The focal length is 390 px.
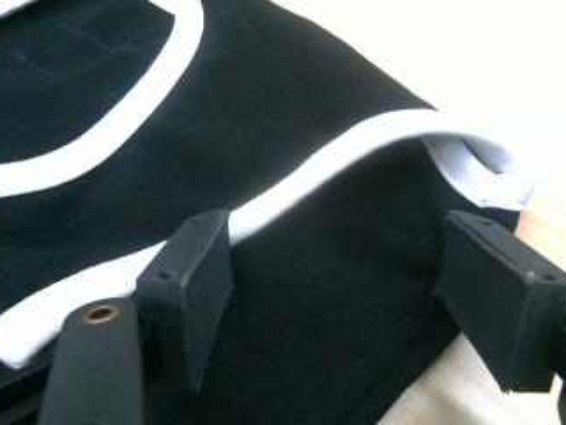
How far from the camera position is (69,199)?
13.2cm

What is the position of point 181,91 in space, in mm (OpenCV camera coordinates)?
(-43, -52, 166)

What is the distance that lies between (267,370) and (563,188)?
0.117 m

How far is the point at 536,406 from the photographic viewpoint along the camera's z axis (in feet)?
0.337

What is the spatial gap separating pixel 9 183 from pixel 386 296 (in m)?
0.132

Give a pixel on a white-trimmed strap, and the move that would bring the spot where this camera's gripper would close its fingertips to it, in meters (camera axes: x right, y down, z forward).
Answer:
(368, 146), offset (0.013, -0.027, 0.006)

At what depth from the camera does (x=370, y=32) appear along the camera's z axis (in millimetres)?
167

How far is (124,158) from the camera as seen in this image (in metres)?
0.143

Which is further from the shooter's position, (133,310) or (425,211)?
(425,211)

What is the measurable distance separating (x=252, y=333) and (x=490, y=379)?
0.072m

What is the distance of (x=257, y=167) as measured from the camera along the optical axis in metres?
0.139

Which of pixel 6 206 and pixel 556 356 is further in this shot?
pixel 6 206

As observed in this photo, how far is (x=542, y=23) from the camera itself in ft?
0.556

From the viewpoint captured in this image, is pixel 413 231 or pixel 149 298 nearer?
pixel 149 298

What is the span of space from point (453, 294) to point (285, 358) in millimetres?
43

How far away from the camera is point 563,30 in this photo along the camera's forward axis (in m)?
0.167

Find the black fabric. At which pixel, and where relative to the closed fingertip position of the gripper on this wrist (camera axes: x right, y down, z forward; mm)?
(324,266), offset (-2, 9, -1)

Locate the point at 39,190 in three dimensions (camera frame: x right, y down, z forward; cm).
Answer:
(-8.3, -0.8, 13.5)

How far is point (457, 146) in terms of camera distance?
4.93 inches
